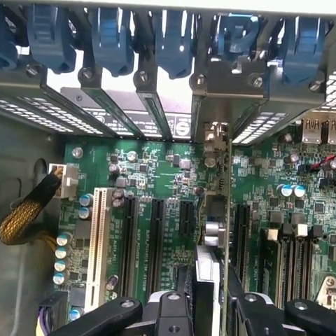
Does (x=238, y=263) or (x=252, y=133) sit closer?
(x=252, y=133)

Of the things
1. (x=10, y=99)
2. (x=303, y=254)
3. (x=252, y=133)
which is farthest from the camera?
(x=303, y=254)

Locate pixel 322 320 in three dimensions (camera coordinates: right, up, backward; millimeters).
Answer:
(51, -51, -87)

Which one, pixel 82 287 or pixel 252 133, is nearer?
pixel 252 133

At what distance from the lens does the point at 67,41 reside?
92mm

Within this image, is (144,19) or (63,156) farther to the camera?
(63,156)

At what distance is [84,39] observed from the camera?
9.6cm

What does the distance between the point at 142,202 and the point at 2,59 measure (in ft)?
0.437

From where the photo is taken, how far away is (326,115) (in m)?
0.174

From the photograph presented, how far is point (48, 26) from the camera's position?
0.285 feet

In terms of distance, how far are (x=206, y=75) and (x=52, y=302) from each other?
179 mm

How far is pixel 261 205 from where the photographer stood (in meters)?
0.201

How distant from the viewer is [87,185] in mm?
212

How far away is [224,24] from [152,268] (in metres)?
0.168

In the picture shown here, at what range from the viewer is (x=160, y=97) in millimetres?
108

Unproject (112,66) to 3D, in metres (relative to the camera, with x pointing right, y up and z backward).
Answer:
(-0.018, 0.034, -0.092)

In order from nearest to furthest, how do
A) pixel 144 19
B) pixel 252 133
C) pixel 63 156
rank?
pixel 144 19 < pixel 252 133 < pixel 63 156

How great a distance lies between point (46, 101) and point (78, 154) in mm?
93

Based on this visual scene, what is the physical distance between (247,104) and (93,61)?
0.193 feet

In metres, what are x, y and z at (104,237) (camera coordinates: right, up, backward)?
(-0.045, -0.050, -0.198)

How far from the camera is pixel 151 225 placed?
0.664ft

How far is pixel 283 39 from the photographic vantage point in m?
0.087

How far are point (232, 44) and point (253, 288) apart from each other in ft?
0.565
